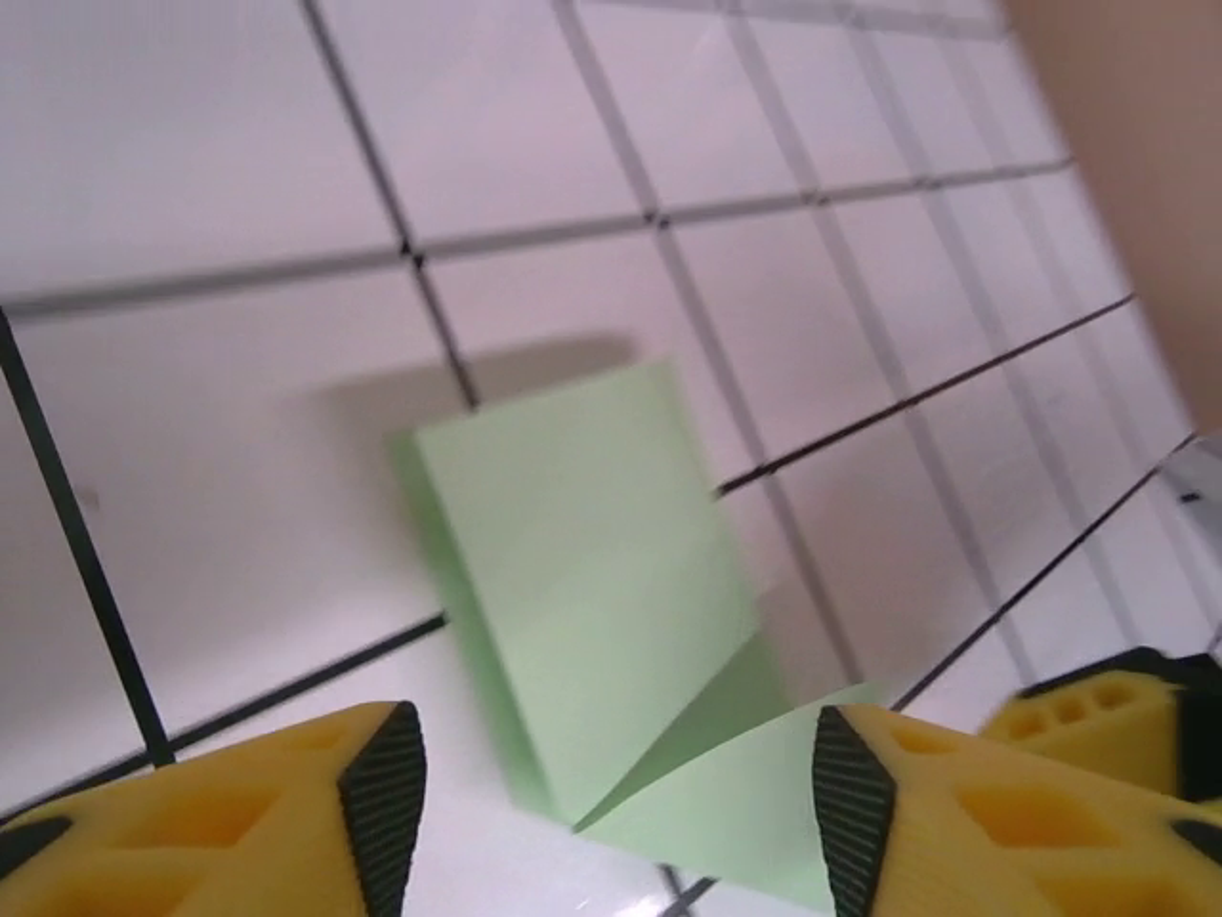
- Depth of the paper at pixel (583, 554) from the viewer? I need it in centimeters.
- Around 22.4 centimeters.
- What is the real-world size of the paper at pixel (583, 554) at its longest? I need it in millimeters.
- Around 147 millimeters.
